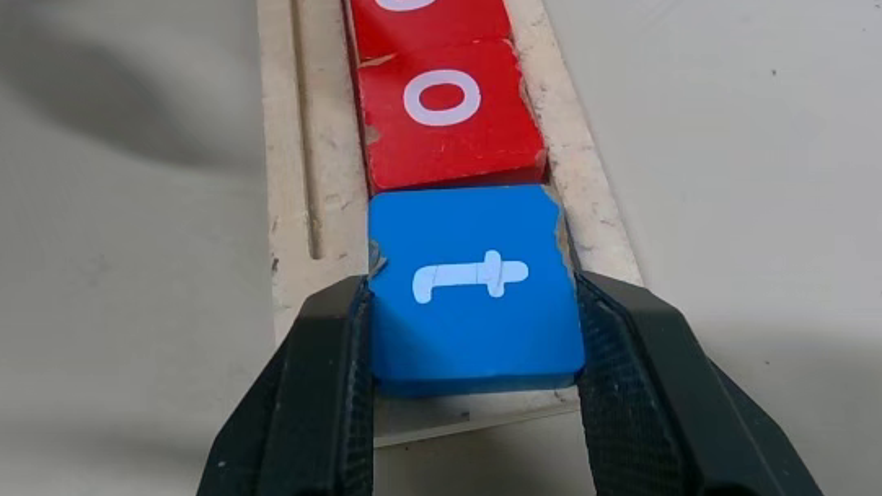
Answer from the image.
Could you check which is nearer to the camera, the blue tile at (473, 289) or the red block at (447, 121)?
=> the blue tile
gripper aperture needed for the blue tile at (473, 289)?
=> 28 millimetres
What is the true 3D distance from the red block at (447, 121) to the blue tile at (473, 289)?
=> 35 millimetres
